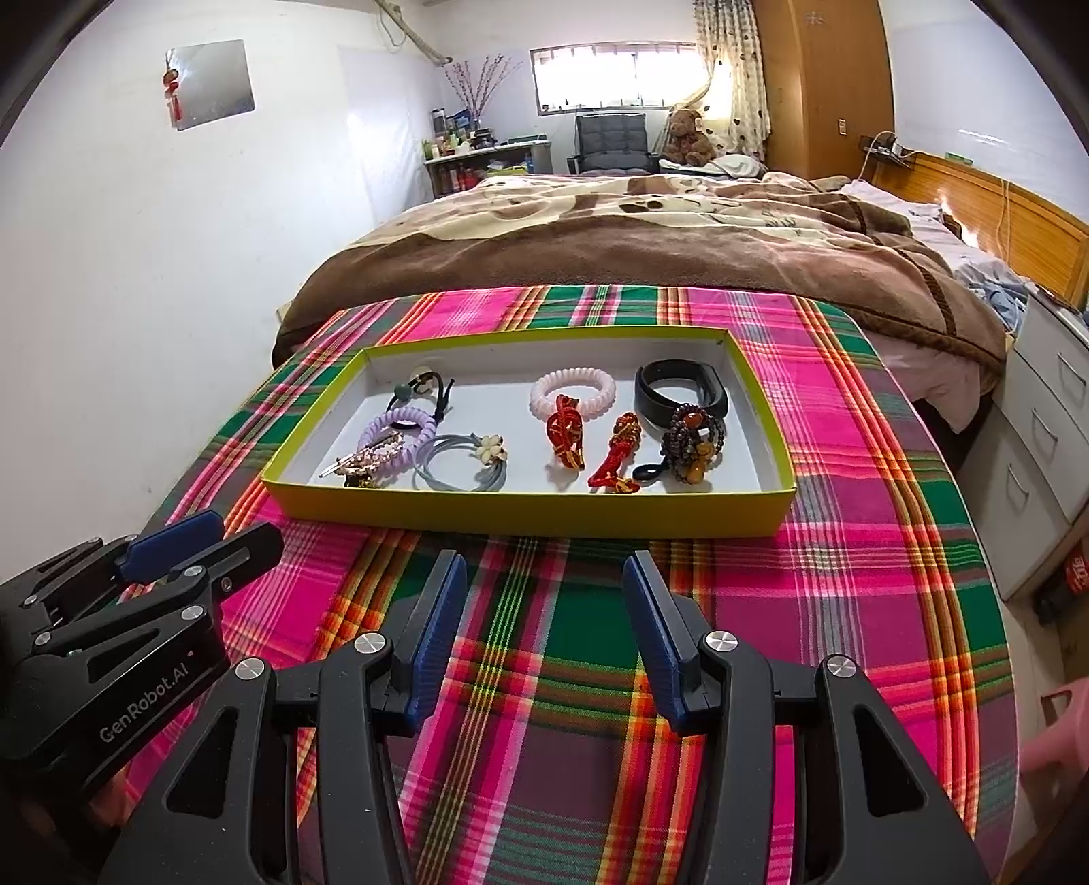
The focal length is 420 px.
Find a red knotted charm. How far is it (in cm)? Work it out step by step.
Pixel: (565, 422)
Edge pixels: (562, 394), (566, 465)
Size in pixels = √((566 − 562)² + (465 − 394)²) = 71 px
Physical size ≈ 3.9 cm
Distance from the camera = focal length × physical size / size in pixels = 420 × 3.9 / 71 = 23.1 cm
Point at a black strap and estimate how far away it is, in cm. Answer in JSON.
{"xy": [655, 407], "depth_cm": 23.3}
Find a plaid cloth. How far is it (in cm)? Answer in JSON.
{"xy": [546, 769], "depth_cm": 11.9}
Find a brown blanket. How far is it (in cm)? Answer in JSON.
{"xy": [841, 250], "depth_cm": 68.5}
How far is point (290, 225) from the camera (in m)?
1.330
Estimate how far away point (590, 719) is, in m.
0.132
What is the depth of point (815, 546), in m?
0.168
